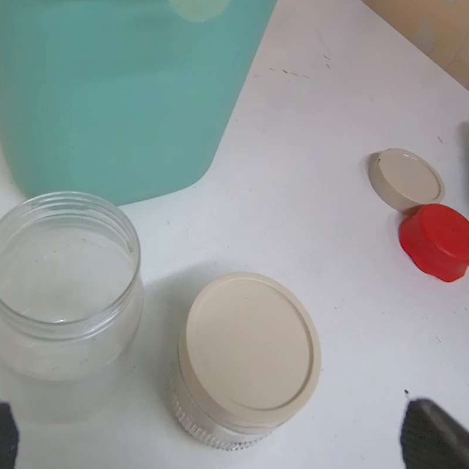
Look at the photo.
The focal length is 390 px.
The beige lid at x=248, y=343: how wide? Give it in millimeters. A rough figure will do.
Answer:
79 mm.
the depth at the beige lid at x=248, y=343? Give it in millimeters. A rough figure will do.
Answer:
219 mm.
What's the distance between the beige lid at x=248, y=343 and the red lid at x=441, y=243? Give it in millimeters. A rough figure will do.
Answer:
247 mm.
